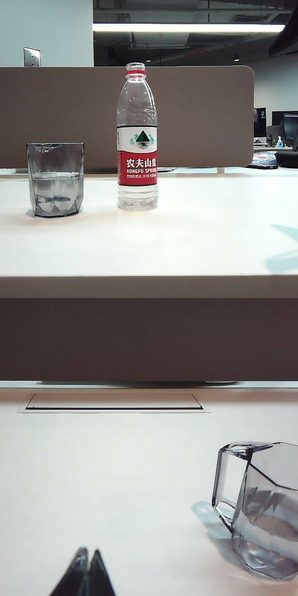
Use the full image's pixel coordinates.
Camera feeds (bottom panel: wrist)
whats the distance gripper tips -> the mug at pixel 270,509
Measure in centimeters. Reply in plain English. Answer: 18.3 cm in a straight line.
